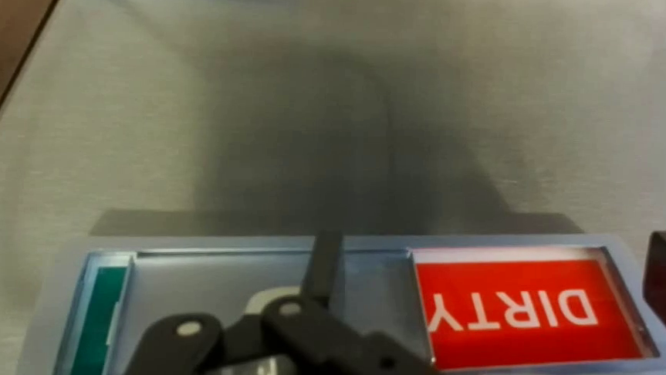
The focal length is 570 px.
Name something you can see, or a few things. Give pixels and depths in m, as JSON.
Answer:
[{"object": "red DIRTY label", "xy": [527, 312], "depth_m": 0.166}]

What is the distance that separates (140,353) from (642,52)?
30.1cm

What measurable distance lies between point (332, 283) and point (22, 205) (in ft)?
0.352

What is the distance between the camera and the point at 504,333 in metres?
0.160

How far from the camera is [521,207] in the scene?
0.202m

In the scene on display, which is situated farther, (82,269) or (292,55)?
(292,55)

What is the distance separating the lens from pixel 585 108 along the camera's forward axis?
0.252 meters

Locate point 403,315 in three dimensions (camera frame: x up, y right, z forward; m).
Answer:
(-0.037, 0.020, 0.162)

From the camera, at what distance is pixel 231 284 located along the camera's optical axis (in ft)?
0.544

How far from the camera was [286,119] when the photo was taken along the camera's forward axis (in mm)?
222

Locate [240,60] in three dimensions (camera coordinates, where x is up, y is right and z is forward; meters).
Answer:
(0.054, -0.039, 0.247)

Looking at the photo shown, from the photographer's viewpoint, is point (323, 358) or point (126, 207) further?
point (126, 207)

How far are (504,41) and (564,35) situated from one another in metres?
0.041

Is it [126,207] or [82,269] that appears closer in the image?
[82,269]

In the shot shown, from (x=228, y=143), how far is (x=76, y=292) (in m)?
0.073

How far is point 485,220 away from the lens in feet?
0.643

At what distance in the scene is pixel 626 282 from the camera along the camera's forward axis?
6.85 inches

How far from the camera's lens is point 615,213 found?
0.206m
